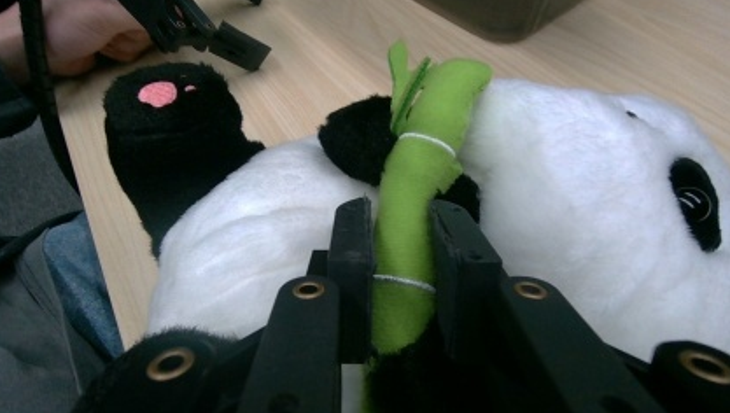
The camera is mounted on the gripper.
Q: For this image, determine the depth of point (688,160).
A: The depth is 89 millimeters.
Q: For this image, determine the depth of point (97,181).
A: The depth is 249 millimeters.
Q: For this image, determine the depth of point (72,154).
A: The depth is 262 millimeters.
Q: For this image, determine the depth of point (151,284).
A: The depth is 209 millimeters.
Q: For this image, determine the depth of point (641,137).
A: The depth is 85 millimeters.
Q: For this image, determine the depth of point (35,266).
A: The depth is 315 millimeters.
